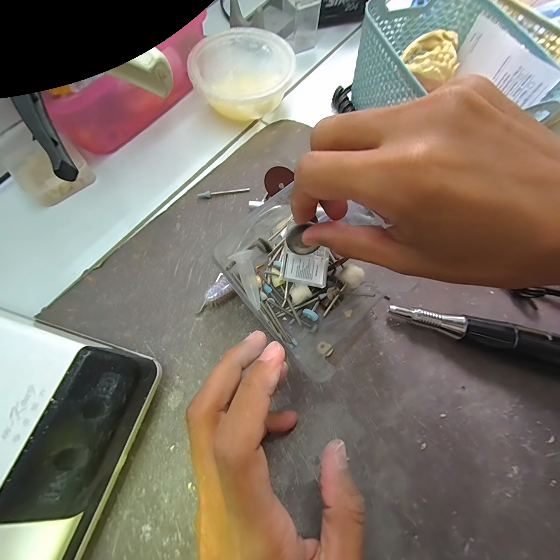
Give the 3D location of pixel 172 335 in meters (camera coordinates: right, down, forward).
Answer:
(-0.083, 0.043, 0.203)

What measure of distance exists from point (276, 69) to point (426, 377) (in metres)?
0.30

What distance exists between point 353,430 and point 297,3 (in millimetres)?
416

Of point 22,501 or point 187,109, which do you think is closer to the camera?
point 22,501

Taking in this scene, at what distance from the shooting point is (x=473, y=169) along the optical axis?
0.294 feet

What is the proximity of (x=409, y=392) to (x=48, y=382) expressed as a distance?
22.0 cm

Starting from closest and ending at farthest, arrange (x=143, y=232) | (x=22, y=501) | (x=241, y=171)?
(x=22, y=501) → (x=143, y=232) → (x=241, y=171)

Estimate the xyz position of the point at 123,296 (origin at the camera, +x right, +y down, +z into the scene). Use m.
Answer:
(-0.126, 0.013, 0.212)

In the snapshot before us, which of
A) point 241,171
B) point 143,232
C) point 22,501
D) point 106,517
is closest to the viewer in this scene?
point 22,501

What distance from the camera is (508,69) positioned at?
0.23m

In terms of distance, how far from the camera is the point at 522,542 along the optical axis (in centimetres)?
16.5

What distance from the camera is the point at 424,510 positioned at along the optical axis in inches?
6.65

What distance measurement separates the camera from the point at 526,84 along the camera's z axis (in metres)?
0.22

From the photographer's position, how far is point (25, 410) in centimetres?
12.1

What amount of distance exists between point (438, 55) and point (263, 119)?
0.17 m

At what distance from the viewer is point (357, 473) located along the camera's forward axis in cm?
17.5

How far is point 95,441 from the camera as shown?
0.13m

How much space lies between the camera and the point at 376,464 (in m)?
0.18

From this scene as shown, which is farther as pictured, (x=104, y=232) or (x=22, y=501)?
(x=104, y=232)

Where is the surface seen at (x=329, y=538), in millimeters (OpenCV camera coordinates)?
(23, 120, 123)

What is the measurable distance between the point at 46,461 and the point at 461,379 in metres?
0.26

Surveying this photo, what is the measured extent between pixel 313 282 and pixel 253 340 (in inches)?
2.64

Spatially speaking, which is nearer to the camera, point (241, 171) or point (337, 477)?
point (337, 477)
